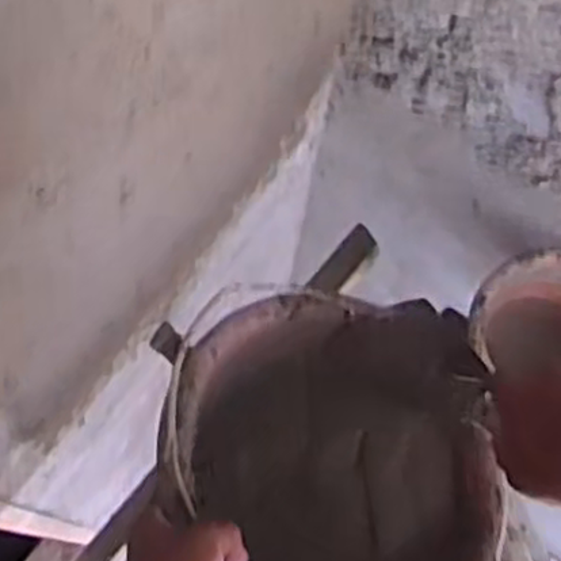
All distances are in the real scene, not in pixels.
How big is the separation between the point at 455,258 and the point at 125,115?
1087mm

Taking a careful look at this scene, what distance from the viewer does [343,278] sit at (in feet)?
5.398

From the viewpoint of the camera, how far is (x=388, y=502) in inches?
29.41

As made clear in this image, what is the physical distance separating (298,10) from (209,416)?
57.3 centimetres

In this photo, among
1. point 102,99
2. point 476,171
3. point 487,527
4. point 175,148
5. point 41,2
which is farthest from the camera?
point 476,171

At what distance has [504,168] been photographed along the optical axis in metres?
1.452

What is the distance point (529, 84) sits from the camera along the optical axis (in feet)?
4.132

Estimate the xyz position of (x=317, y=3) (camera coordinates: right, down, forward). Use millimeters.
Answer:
(45, -336, 1181)

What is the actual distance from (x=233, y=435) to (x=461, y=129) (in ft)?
2.677

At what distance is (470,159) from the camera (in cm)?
146.0

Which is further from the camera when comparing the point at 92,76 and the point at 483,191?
the point at 483,191

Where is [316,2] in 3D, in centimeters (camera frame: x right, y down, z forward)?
(4.3, -33.6, 117.7)

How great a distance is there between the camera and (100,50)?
73.6 cm

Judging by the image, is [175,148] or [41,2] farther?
[175,148]

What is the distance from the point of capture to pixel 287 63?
4.063 feet

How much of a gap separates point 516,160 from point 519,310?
0.724 ft

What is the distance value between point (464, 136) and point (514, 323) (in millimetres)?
284

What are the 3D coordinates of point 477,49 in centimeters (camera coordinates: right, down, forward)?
(25.3, -29.7, 126.3)

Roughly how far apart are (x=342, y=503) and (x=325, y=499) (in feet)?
0.042

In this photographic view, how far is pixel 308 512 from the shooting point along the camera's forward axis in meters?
0.741

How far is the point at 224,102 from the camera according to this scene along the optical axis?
111.5cm

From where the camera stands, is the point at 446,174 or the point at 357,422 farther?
the point at 446,174

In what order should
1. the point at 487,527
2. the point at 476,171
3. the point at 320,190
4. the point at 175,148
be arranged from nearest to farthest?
the point at 487,527, the point at 175,148, the point at 476,171, the point at 320,190
